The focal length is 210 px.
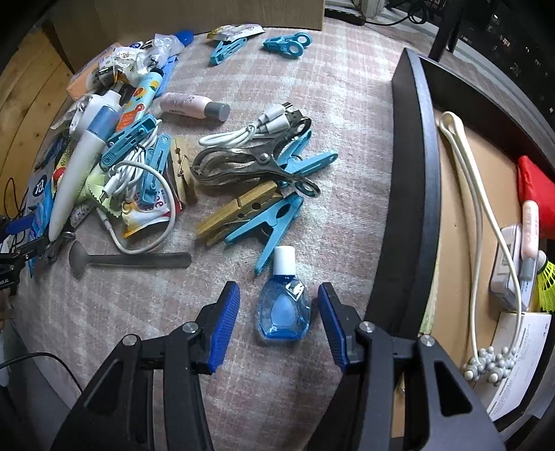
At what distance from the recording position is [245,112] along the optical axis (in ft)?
0.486

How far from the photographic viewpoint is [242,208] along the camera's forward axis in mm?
118

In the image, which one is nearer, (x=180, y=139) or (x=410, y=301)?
(x=410, y=301)

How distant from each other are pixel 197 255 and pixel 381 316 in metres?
0.115

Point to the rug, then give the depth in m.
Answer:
[330, 115], 0.143 m

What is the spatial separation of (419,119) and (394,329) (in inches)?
4.52

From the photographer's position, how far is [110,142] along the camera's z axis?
0.125 m

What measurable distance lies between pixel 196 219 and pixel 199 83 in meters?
0.140

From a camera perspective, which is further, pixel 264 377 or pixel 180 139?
pixel 180 139

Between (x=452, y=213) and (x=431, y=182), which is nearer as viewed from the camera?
(x=431, y=182)

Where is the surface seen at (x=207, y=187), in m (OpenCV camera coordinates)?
(-0.048, -0.030, 0.138)

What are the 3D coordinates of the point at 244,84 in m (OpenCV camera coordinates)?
(-0.030, -0.130, 0.155)

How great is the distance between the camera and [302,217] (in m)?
0.130

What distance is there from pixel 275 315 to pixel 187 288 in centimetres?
6.0

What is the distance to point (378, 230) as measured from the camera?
0.409 feet

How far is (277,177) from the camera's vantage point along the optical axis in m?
0.119

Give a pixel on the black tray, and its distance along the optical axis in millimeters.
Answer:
[413, 194], 95 millimeters

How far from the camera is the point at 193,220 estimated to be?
13.5cm

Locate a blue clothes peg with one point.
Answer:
(274,226)

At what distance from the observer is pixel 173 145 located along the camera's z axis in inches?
5.42

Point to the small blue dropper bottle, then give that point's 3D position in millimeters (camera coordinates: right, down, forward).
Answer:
(283, 309), at (3, 43, 113)
